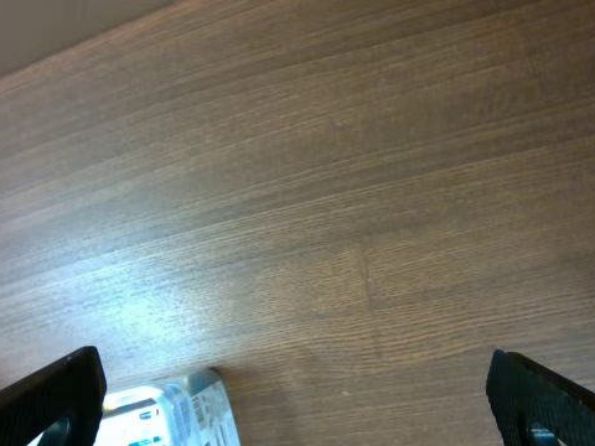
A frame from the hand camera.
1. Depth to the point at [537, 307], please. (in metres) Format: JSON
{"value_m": 0.292}
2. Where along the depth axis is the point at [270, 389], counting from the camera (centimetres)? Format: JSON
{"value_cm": 33.3}
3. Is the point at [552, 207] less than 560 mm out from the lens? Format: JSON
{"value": true}
